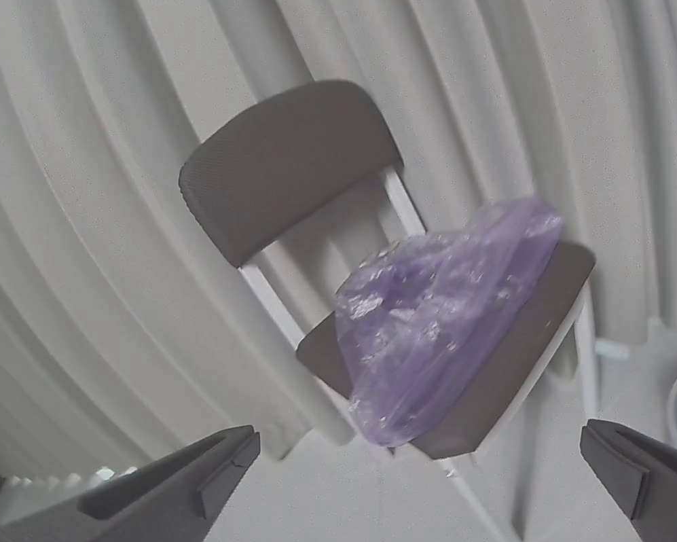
How far from the surface at (580,50) is the surface at (409,253)?
around 452mm

Checking: how far is the surface at (409,253) from my camera right now?
around 534mm

Estimate the camera's range to the surface at (104,351).
around 826mm

Find the distance between the surface at (560,134) and the camera.
around 537mm

For the surface at (337,248) and the surface at (580,50), which is farther from the camera?
the surface at (337,248)

Estimate how far from the lens the surface at (314,333) is.
around 600mm

Can you measure the surface at (104,351) to the surface at (337,248)?
around 660mm

